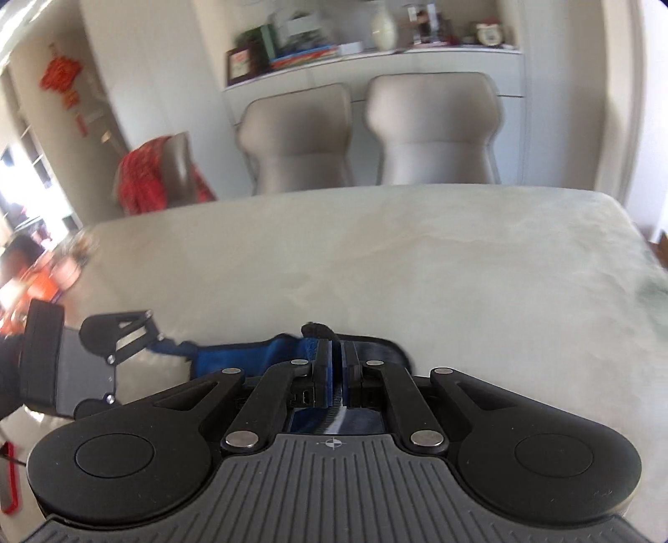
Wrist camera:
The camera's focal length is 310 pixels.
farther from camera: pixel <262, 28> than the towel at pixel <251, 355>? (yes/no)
Yes
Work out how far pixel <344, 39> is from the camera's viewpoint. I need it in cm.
114.6 cm
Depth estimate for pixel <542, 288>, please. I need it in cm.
32.0 cm
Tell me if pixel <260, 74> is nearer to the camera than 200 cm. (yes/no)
Yes
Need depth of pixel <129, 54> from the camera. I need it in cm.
101.4 cm
